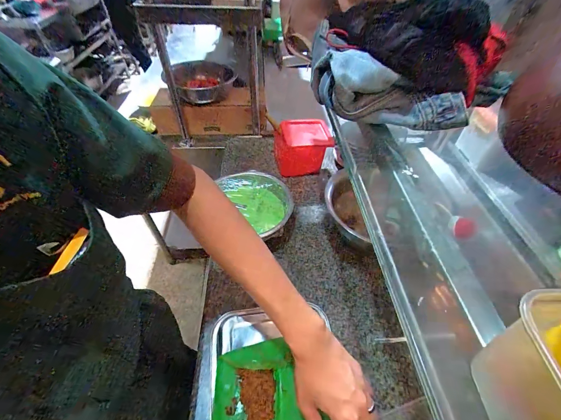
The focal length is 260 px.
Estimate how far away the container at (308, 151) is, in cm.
74.6
